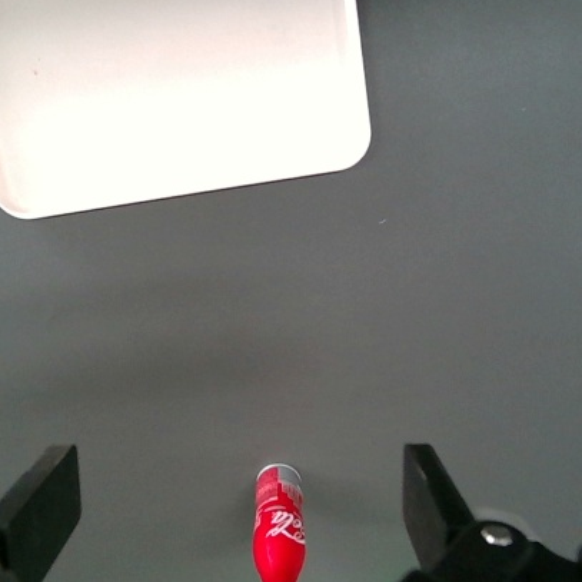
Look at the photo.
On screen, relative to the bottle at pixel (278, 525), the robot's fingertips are higher.
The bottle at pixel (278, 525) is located 44 centimetres from the end effector's fingertips.
